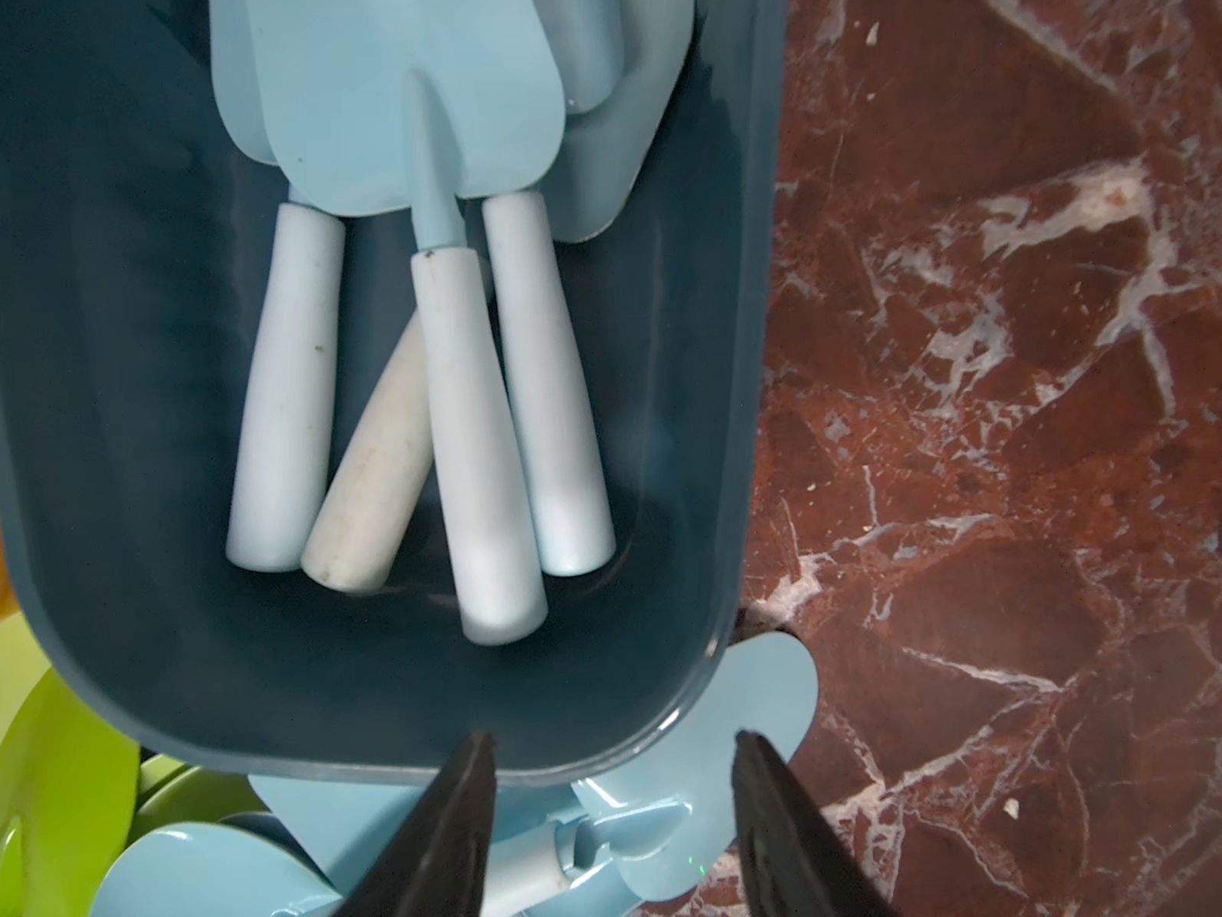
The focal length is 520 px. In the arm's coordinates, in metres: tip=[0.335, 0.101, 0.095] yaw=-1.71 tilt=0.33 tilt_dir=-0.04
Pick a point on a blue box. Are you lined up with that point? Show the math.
Blue box: at (88, 352)
Going straight down, the gripper lands at: (625, 589)
Error right in the picture ≈ -0.135 m
Error up in the picture ≈ 0.069 m
Picture right, in the arm's axes = (cos(yaw), sin(yaw)) = (cos(-1.71), sin(-1.71)) = (-0.139, -0.990)
Picture up, in the arm's axes = (-sin(yaw), cos(yaw)) = (0.990, -0.139)
Move = error right * picture right + error up * picture up = -0.135 * (-0.139, -0.990) + 0.069 * (0.990, -0.139) = (0.087, 0.124) m
Target = tip + move = (0.335, 0.101) + (0.087, 0.124) = (0.422, 0.225) m
Length of the move = sqrt(0.087^2 + 0.124^2) = 0.151 m
Lined up (within 0.02 m)? 0.151 >= 0.02, so no
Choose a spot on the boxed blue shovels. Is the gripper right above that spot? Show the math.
Boxed blue shovels: at (408, 95)
Going straight down, the gripper lands at: (625, 589)
Error right in the picture ≈ -0.053 m
Error up in the picture ≈ 0.127 m
Picture right, in the arm's axes = (cos(yaw), sin(yaw)) = (cos(-1.71), sin(-1.71)) = (-0.139, -0.990)
Picture up, in the arm's axes = (-sin(yaw), cos(yaw)) = (0.990, -0.139)
Move = error right * picture right + error up * picture up = -0.053 * (-0.139, -0.990) + 0.127 * (0.990, -0.139) = (0.133, 0.035) m
Target = tip + move = (0.335, 0.101) + (0.133, 0.035) = (0.468, 0.136) m
Length of the move = sqrt(0.133^2 + 0.035^2) = 0.138 m
Lined up (within 0.02 m)? 0.138 >= 0.02, so no
